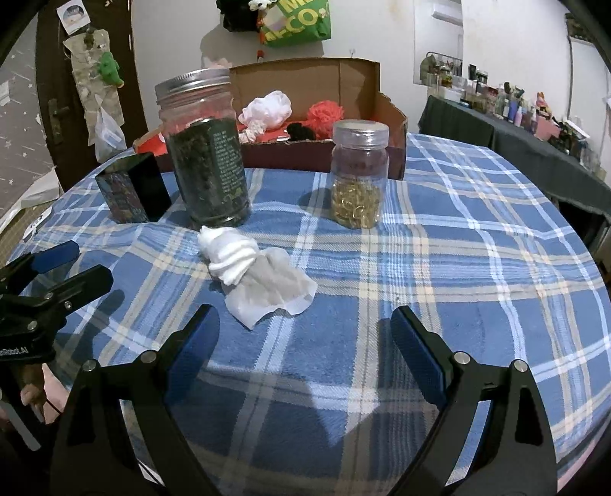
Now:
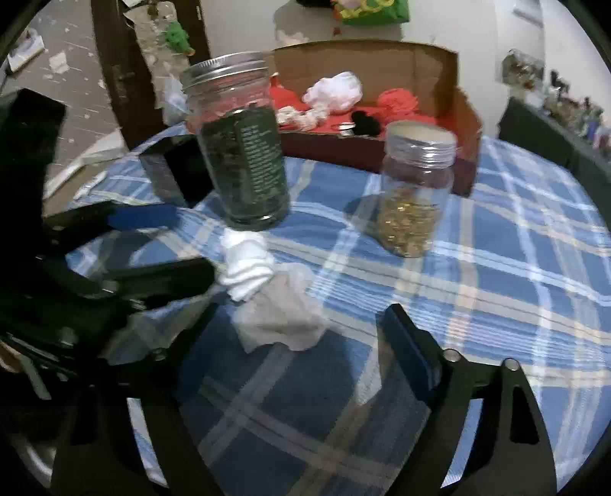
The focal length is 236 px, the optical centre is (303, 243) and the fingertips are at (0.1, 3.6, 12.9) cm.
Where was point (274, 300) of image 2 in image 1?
[263, 277]
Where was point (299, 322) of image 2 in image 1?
[292, 289]
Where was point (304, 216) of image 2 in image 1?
[264, 213]
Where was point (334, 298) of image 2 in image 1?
[312, 268]
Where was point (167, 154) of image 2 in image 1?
[130, 171]
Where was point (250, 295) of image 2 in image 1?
[239, 278]
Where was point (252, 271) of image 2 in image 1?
[240, 252]
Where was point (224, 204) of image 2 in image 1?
[192, 211]
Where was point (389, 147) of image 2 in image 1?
[337, 138]
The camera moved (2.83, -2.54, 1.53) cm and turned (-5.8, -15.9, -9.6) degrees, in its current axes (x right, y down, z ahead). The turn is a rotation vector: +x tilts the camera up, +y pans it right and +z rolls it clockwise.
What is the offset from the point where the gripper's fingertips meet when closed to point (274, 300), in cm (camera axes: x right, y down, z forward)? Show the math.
Same point in image 1: (263, 277)
Lens distortion: small
Corrected for the turn = (263, 277) rotated by (5.8, 15.9, 9.6) degrees = (326, 251)
Disparity in x = 326 - 274 = 52 px
Pixels from centre = 326 - 303 = 23 px
Depth = (focal length * move right - pixels from centre * move ahead) / disparity = (236 * 2.83 - 23 * 1.53) / 52 = (667.88 - 35.19) / 52 = 632.69 / 52 = 12.2 cm
Right of the camera: about -1.5 cm
Down from the camera: about 3.1 cm
Offset = (right, down, depth) - fingertips = (-1.5, 3.1, 12.2) - (0.1, 3.6, 12.9) = (-1.6, -0.5, -0.7) cm
Is that point where the fingertips would close? yes
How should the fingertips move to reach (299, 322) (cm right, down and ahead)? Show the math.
Same point in image 1: (292, 289)
Lens distortion: small
Corrected for the turn = (292, 289) rotated by (5.8, 15.9, 9.6) degrees = (352, 268)
Disparity in y = 268 - 322 = -54 px
Pixels from centre = 268 - 243 = 25 px
Depth = (focal length * move down - pixels from centre * move ahead) / disparity = (236 * (-2.54) - 25 * 1.53) / (-54) = (-599.44 - 38.25) / (-54) = -637.69 / (-54) = 11.8 cm
Right of the camera = (x - centre x) * depth / focal length = (299 - 303) * 11.8 / 236 = -0.2 cm
Down from the camera = (y - centre y) * depth / focal length = (322 - 243) * 11.8 / 236 = 4.0 cm
Offset = (right, down, depth) - fingertips = (-0.2, 4.0, 11.8) - (0.1, 3.6, 12.9) = (-0.3, 0.4, -1.1) cm
Is that point where the fingertips would close? yes
